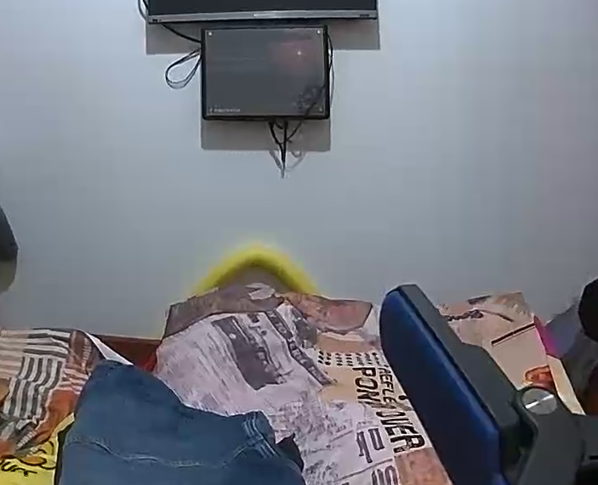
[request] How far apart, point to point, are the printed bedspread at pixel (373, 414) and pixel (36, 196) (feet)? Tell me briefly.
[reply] Estimated: 4.7ft.
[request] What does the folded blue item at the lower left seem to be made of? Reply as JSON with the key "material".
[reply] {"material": "denim"}
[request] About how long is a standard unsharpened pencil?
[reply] A standard unsharpened pencil is about 19 centimetres long.
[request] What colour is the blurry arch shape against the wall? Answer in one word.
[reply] Yellow
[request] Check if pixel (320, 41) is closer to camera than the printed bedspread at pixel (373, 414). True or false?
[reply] false
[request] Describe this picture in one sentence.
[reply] Clothing lies on patterned fabric in front of a pale wall with dark screens mounted on it, and part of a gripper reaches in from the right.
